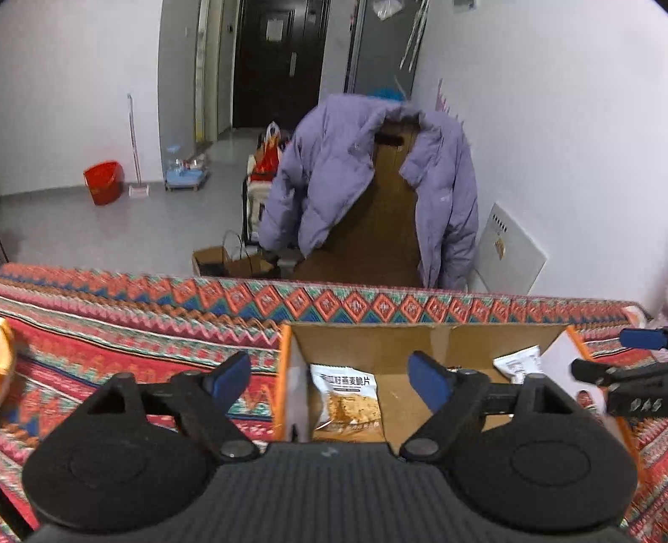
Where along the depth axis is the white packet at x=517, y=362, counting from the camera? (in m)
0.295 meters
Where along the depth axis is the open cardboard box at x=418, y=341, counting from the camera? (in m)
0.286 meters
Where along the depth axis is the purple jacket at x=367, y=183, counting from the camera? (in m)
0.888 meters
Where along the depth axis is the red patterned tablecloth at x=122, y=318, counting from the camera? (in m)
0.309 meters
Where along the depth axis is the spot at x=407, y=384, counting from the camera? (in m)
0.299 meters
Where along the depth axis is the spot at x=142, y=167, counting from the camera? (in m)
2.114 meters
